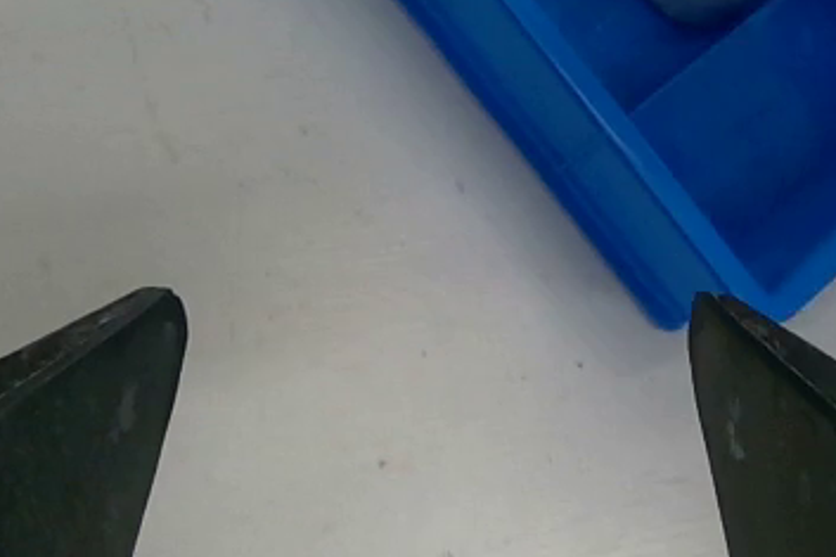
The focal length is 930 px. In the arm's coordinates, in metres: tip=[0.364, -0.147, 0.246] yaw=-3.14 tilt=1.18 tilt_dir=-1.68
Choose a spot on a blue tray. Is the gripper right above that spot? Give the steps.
Blue tray: at (737, 162)
Going straight down, the gripper lands at: (303, 403)
Offset right in the picture ≈ 0.192 m
Offset up in the picture ≈ 0.112 m
Picture right, in the arm's axes = (cos(yaw), sin(yaw)) = (cos(-3.14), sin(-3.14)) = (-1.000, -0.002)
Picture up, in the arm's axes = (-sin(yaw), cos(yaw)) = (0.002, -1.000)
Move = offset right * picture right + offset up * picture up = 0.192 * (-1.000, -0.002) + 0.112 * (0.002, -1.000) = (-0.192, -0.112) m
New position = tip + move = (0.364, -0.147) + (-0.192, -0.112) = (0.172, -0.259) m
Length of the move = sqrt((-0.192)^2 + (-0.112)^2) = 0.222 m
Lined up (within 0.02 m)? 0.222 >= 0.02, so no
